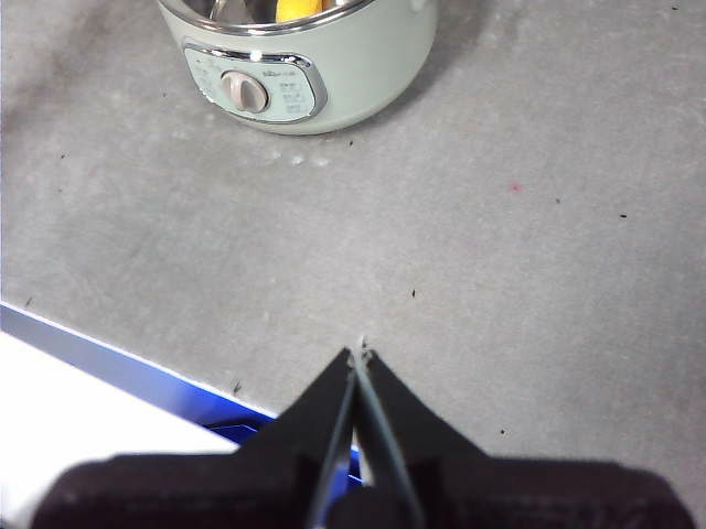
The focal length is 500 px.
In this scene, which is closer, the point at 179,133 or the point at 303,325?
the point at 303,325

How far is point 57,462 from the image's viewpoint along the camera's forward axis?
393 millimetres

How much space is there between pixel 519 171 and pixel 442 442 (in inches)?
15.61

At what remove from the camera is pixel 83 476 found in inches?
2.12

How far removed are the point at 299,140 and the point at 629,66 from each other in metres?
0.319

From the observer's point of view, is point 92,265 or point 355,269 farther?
point 92,265

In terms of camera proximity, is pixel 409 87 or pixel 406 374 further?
pixel 409 87

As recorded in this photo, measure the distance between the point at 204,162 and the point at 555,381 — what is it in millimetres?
370

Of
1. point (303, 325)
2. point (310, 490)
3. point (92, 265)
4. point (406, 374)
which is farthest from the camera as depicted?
point (92, 265)

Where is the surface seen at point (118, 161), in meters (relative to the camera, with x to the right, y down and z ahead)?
(-0.242, -0.101, 0.498)

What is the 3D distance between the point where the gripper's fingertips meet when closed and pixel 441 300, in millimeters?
290

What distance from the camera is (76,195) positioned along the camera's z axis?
1.601ft

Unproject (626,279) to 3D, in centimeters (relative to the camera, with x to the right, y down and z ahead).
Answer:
(20.8, 1.3, 39.4)

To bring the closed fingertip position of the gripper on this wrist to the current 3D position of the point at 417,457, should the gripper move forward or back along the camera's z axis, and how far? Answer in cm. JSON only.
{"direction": "back", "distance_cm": 4.6}

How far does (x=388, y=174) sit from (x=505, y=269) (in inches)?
5.38

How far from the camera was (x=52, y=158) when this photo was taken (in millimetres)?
509

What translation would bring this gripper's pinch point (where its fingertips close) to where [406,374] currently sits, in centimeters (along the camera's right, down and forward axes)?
(3.4, 5.7, 26.4)

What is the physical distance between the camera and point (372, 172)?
1.512 feet

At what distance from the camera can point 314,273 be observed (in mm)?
429

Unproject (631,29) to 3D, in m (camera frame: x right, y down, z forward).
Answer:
(0.263, -0.228, 0.486)

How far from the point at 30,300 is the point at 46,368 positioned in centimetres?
6.8

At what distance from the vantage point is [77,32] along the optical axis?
577 mm

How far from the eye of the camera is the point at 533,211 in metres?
0.426

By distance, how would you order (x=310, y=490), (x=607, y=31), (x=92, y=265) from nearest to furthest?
(x=310, y=490), (x=92, y=265), (x=607, y=31)

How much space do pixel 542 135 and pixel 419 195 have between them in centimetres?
12.5

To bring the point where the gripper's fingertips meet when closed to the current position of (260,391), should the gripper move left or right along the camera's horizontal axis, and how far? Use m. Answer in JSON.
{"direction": "left", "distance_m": 0.081}

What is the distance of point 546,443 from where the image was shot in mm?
356
